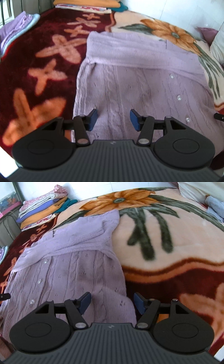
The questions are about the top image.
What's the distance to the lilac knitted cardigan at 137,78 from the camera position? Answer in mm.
234
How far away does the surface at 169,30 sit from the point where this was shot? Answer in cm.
59.0
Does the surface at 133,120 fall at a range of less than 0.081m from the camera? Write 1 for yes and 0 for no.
0
